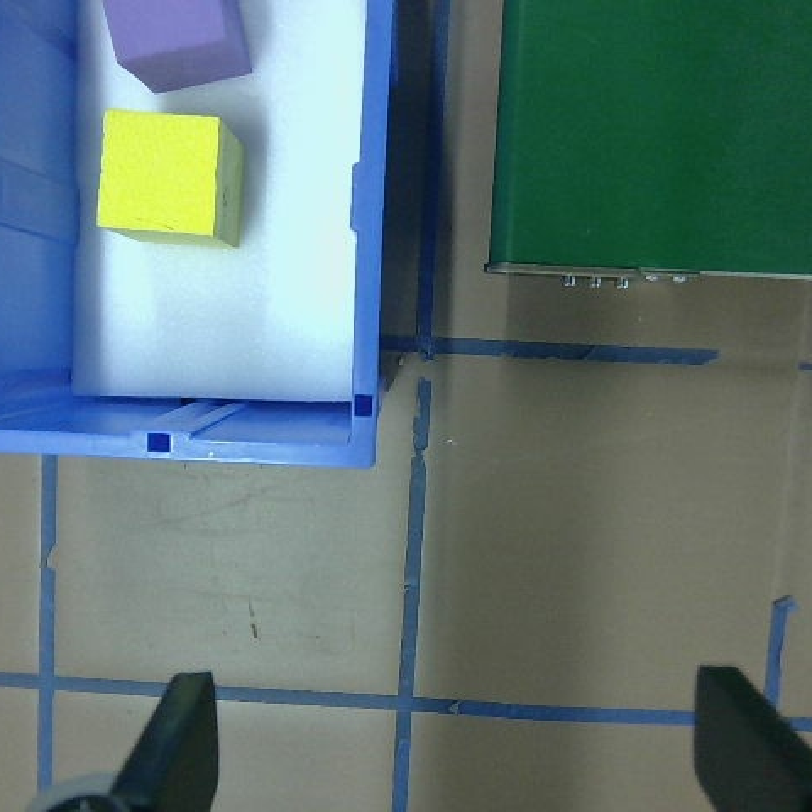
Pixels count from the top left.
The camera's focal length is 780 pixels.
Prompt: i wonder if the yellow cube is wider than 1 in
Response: Yep.

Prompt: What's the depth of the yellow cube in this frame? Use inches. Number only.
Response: 15.6

